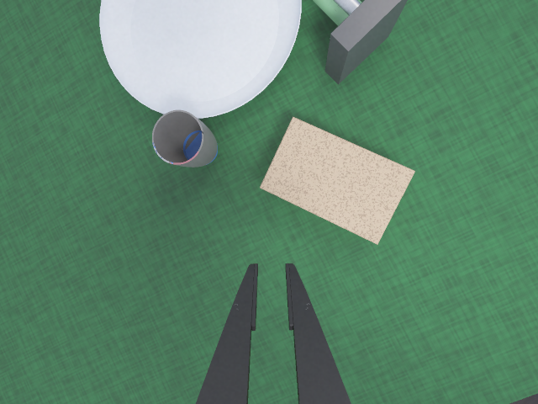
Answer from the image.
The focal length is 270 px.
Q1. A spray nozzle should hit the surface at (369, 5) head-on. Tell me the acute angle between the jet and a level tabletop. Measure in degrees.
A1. 90

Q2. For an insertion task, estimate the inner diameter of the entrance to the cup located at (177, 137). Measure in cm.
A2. 5

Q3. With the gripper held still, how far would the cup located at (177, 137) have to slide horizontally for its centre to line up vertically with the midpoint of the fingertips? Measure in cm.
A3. 13

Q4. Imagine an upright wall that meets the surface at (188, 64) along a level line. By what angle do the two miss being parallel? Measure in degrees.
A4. 90

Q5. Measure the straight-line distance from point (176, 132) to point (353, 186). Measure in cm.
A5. 18

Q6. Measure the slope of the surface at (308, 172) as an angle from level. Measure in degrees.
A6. 0

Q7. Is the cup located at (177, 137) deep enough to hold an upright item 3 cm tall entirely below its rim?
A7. Yes

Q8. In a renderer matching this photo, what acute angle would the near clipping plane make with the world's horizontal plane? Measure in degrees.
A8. 7

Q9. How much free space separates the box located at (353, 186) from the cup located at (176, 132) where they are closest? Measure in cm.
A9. 6

